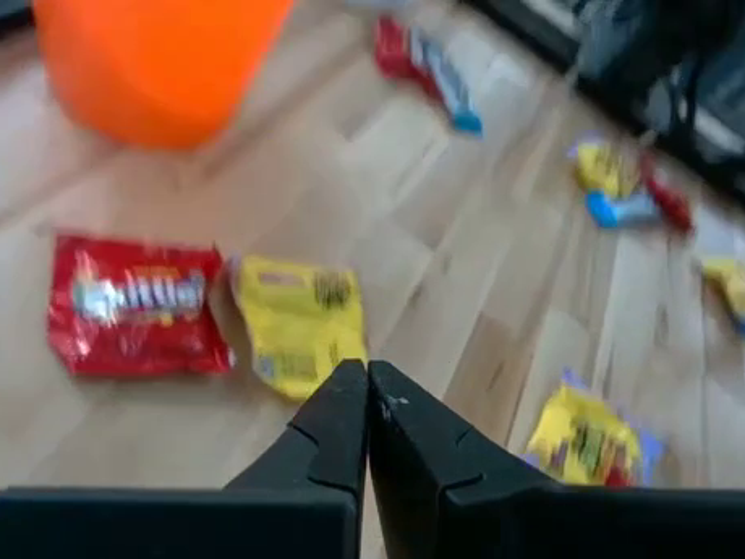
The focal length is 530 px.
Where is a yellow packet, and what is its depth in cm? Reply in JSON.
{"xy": [298, 300], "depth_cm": 26.9}
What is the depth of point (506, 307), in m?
0.345
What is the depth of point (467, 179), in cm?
40.5
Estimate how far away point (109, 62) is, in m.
0.245
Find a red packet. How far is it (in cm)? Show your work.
Position in the image: (133, 329)
Opposite edges: (48, 303), (211, 311)
Apparent span = sqrt((211 - 48)^2 + (311 - 303)^2) = 163 px
Physical span ≈ 7.0 cm
Depth = focal length * physical span / apparent span = 530 * 7.0 / 163 = 22.8 cm
